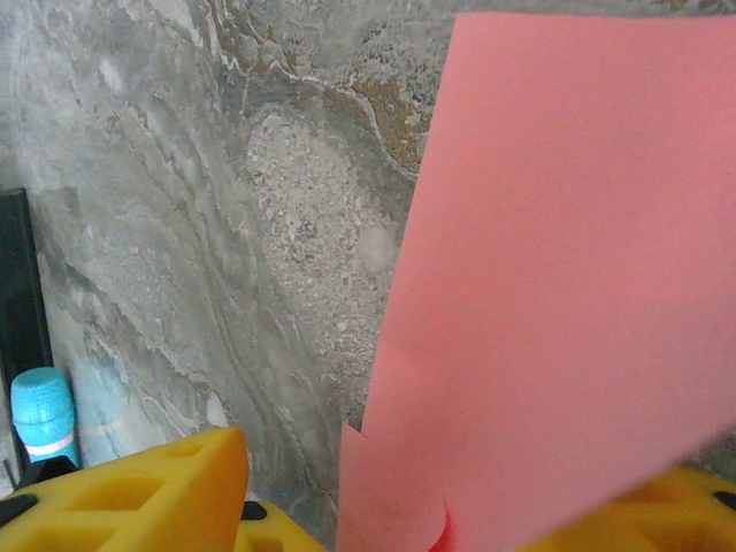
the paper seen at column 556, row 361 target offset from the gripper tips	right 1.3in; up 1.0in; back 0.2in
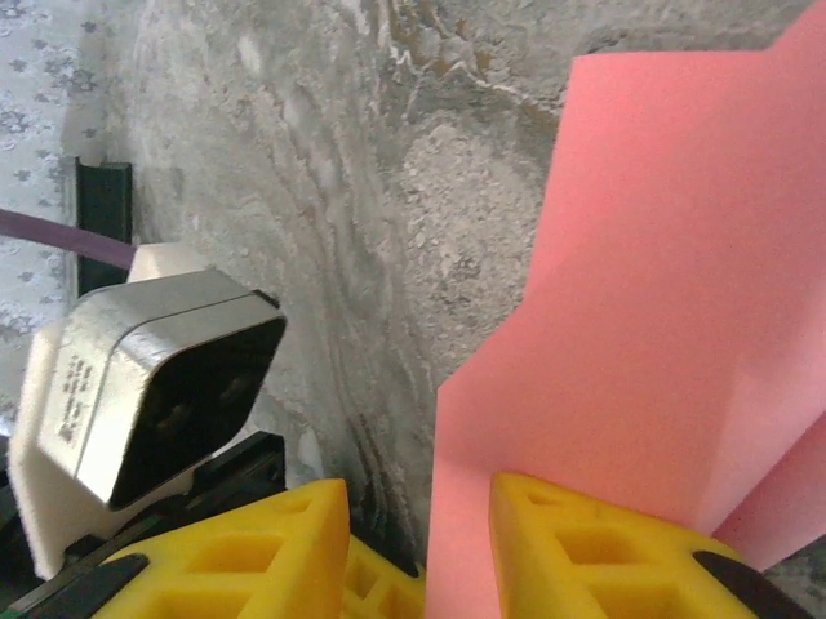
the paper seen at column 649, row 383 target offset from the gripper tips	right 1.3in; up 1.2in; back 0.2in
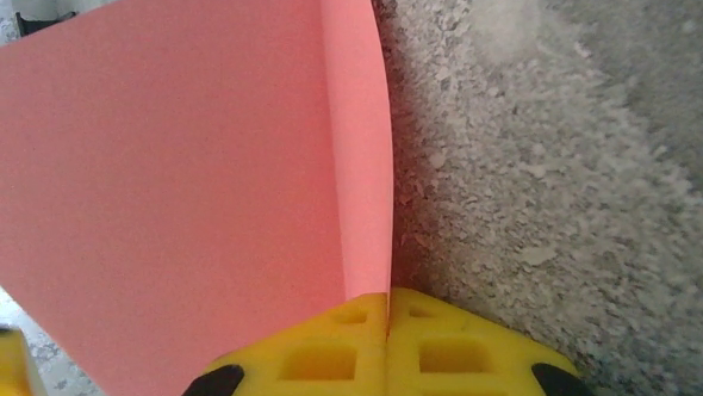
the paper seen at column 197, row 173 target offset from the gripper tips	left 1.6in; up 0.9in; forward 0.7in
